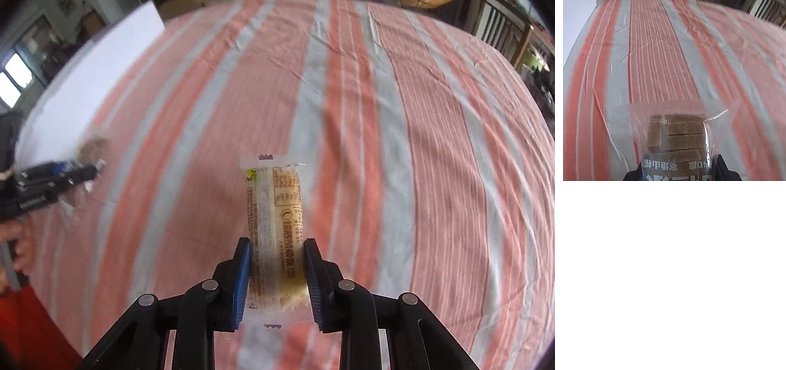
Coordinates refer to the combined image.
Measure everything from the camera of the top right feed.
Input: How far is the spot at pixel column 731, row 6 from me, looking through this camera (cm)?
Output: 216.0cm or so.
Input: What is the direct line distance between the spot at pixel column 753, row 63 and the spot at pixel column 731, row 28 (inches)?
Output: 5.2in or so.
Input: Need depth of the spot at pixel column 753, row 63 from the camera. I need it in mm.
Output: I'd estimate 269mm.
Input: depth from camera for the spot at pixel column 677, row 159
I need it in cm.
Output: 9.3cm.
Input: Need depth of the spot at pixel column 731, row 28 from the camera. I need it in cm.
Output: Around 35.0cm.
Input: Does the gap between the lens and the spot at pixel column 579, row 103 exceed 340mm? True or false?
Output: False
